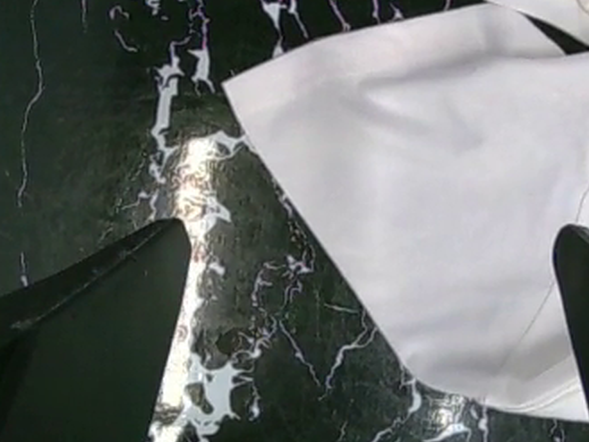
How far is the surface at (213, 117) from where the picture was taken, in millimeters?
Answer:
That's 333mm.
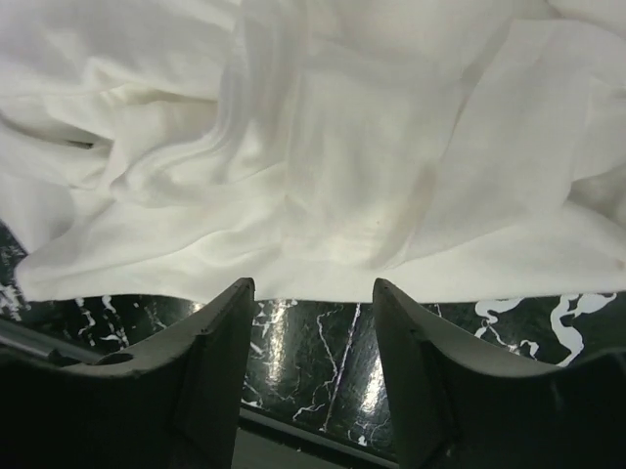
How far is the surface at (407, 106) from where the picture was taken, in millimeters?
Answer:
That's 152mm.
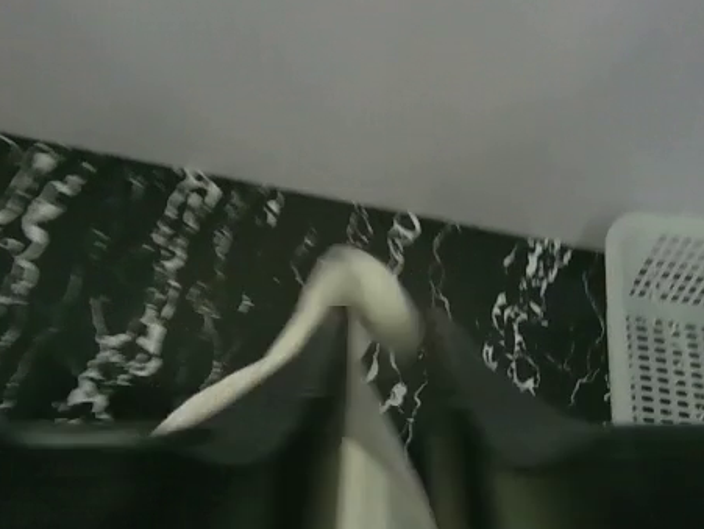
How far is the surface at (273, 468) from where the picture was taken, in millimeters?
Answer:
That's 64mm.
